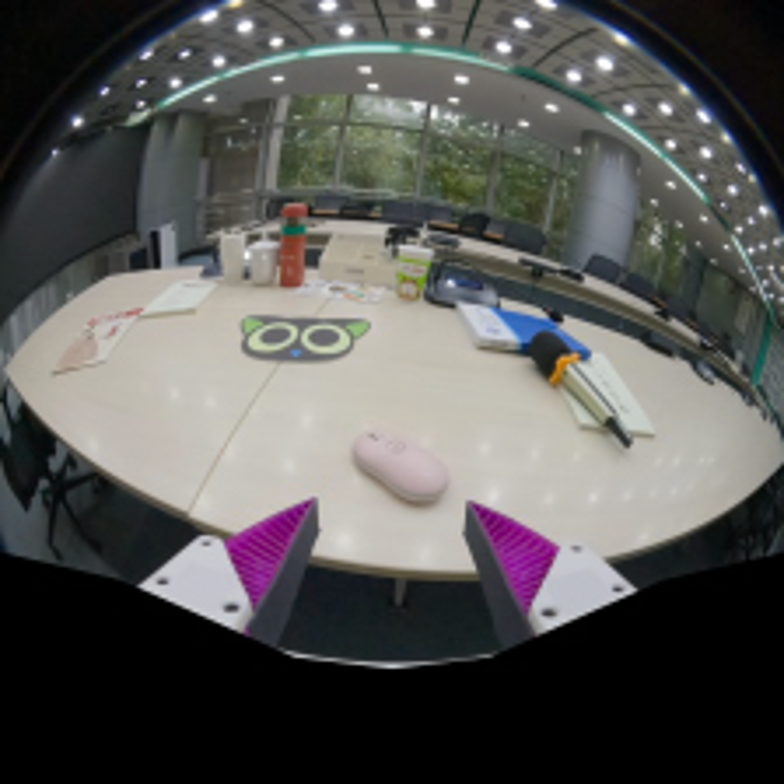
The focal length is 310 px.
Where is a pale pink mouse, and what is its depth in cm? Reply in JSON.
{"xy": [400, 467], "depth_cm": 28.1}
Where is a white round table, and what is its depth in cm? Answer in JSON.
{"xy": [211, 414], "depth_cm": 33.3}
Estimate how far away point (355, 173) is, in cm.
416.3
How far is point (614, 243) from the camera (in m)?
2.784
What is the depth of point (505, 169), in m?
4.010
